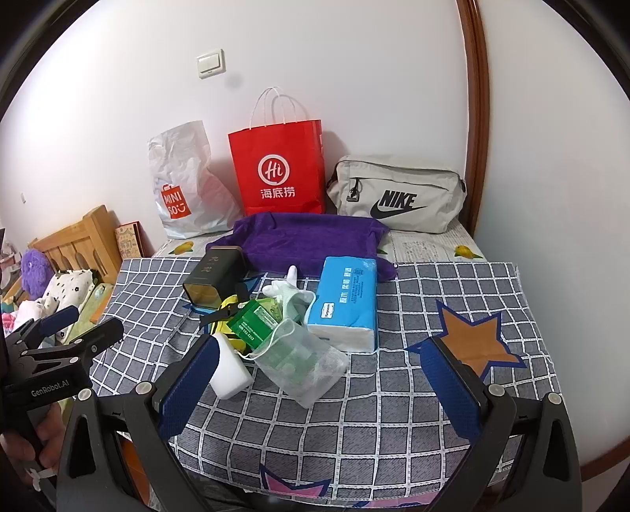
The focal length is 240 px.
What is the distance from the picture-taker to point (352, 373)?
0.301 m

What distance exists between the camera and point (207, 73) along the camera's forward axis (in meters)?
0.500

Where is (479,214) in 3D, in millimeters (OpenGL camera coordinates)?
(540, 183, -681)

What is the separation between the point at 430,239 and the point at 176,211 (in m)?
0.679

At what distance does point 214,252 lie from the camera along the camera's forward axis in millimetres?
456

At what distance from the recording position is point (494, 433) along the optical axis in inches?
1.65

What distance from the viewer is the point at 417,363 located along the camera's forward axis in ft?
0.957

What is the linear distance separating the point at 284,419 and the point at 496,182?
0.783 meters

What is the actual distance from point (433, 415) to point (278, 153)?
0.621 m

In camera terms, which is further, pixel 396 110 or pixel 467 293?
pixel 396 110

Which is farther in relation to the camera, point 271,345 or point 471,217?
point 471,217

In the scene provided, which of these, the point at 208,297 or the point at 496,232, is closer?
the point at 208,297

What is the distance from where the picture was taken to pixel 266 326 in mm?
320

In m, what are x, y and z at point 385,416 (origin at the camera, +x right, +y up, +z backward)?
(0.076, -0.173, -0.236)

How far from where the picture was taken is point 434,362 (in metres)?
0.091

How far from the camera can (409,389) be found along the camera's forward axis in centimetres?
25.7

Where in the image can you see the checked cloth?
[430,396]

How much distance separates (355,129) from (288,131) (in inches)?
8.70
